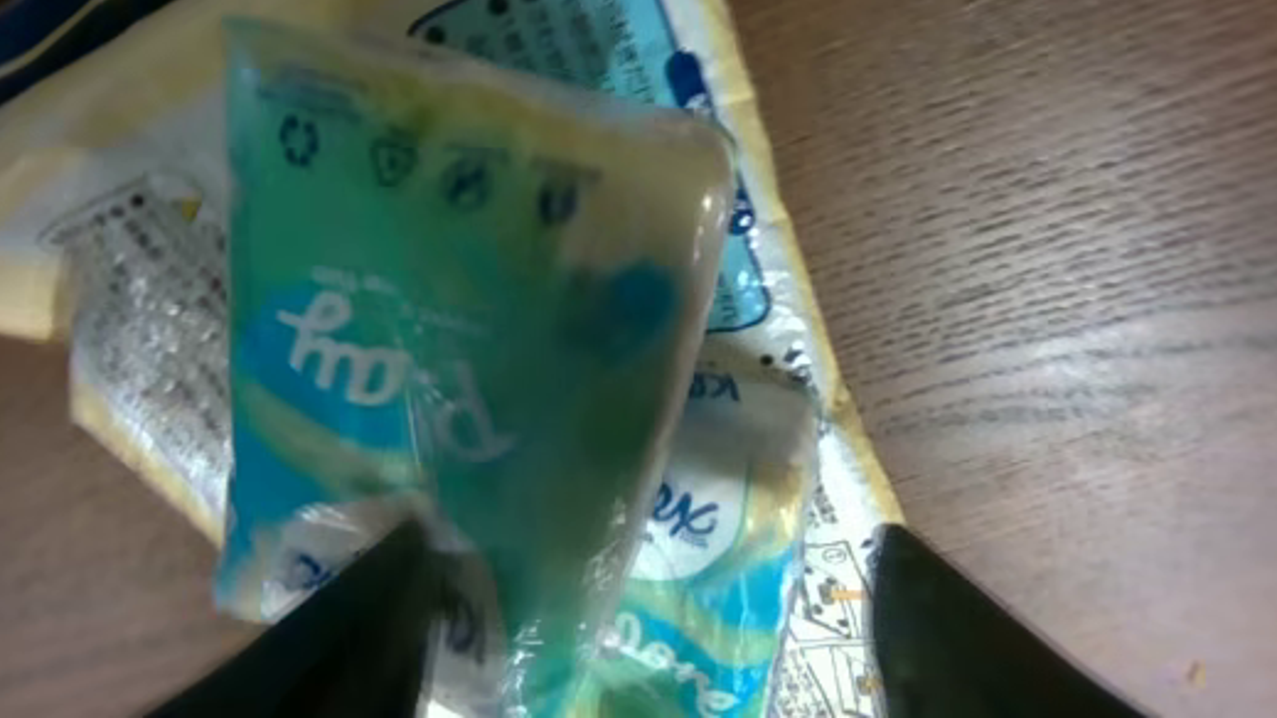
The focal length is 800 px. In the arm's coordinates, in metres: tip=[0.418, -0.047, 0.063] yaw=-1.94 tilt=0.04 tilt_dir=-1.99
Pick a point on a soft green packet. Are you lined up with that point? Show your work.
Soft green packet: pixel (483, 210)
Where the gripper would land: (635, 300)
Gap right in the image ≈ -0.017 m
Gap up in the image ≈ 0.042 m
Image right, in the arm's axes = (cos(yaw), sin(yaw)) = (cos(-1.94), sin(-1.94)) = (-0.361, -0.933)
Image up, in the arm's axes = (-sin(yaw), cos(yaw)) = (0.933, -0.361)
Move = gap right × image right + gap up × image up = -0.017 × (-0.361, -0.933) + 0.042 × (0.933, -0.361) = (0.045, 0.001) m
Goal = tip + move = (0.418, -0.047) + (0.045, 0.001) = (0.463, -0.046) m
Length of the move = √(0.045² + 0.001²) = 0.045 m
Lined up (within 0.02 m)? 0.045 ≥ 0.02, so no
